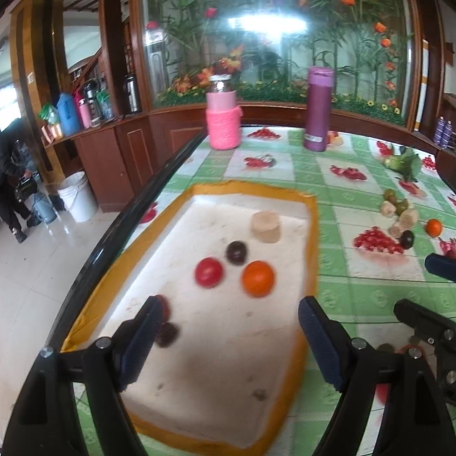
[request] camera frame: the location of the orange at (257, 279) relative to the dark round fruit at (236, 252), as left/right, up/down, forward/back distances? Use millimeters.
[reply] 19 mm right, then 24 mm down, then 35 mm back
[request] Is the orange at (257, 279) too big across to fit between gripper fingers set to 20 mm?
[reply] yes
